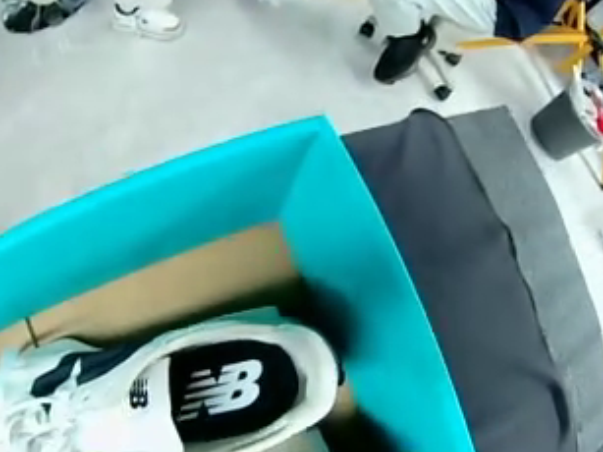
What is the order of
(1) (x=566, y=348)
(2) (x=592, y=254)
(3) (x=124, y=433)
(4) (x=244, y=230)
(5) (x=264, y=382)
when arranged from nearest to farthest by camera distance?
(3) (x=124, y=433) → (5) (x=264, y=382) → (4) (x=244, y=230) → (1) (x=566, y=348) → (2) (x=592, y=254)

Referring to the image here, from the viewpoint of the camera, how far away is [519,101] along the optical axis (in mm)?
1579

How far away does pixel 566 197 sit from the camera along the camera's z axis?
4.878 ft

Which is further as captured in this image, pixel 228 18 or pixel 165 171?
pixel 228 18

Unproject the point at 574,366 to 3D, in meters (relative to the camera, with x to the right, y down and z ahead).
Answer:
(0.308, 0.134, 0.366)

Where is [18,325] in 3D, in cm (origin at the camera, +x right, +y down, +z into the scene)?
(-21.3, 6.6, 25.2)

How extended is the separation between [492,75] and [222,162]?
1.76 meters

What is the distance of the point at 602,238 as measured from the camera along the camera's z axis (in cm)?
149.4

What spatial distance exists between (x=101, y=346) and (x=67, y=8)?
1535mm

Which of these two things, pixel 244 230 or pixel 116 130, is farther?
pixel 116 130

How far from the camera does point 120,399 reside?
0.17m

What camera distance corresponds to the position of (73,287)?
0.820 feet

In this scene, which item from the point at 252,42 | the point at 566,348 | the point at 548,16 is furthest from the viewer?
the point at 252,42

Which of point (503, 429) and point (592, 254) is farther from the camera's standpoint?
point (592, 254)

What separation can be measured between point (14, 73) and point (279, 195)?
55.86 inches

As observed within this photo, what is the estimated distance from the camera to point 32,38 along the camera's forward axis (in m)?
1.20

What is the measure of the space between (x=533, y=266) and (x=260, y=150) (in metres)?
0.33

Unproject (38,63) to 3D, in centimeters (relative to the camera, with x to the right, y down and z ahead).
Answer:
(-88.6, -62.9, 116.8)

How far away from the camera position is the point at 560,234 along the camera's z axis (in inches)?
16.08

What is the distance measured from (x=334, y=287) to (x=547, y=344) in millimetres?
265

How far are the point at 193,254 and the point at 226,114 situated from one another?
100.8 centimetres

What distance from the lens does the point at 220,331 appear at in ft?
0.63

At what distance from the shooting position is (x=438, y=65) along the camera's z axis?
4.918ft
